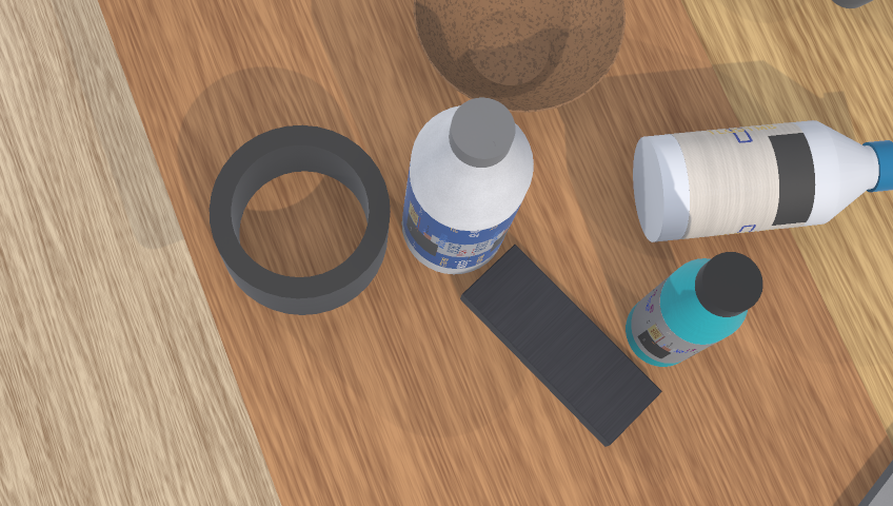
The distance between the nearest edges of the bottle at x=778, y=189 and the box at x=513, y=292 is 0.06 meters.
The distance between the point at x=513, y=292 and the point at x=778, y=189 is 0.16 meters.
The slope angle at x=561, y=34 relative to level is 50°.
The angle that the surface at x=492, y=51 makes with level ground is 0°.
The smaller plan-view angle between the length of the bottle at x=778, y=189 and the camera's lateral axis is 7°.
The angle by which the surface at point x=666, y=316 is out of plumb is 1°.
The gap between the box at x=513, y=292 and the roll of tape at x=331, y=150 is 0.05 meters.
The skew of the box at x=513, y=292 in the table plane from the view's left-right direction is 46°.
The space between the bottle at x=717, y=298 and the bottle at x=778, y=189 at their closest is 0.03 meters.
